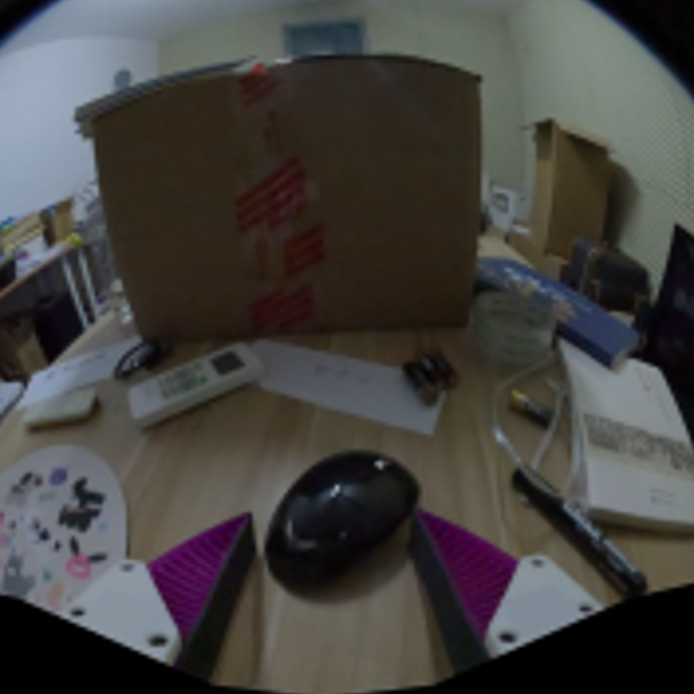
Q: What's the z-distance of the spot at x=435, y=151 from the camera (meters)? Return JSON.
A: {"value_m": 0.294}
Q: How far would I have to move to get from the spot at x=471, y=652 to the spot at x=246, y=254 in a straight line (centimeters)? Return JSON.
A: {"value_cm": 36.0}
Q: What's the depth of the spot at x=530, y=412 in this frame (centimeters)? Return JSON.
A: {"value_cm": 26.9}
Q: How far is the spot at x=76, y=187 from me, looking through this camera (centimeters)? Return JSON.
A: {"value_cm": 206.5}
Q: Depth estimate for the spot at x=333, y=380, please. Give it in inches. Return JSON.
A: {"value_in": 12.8}
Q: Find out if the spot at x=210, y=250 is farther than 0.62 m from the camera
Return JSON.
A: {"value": false}
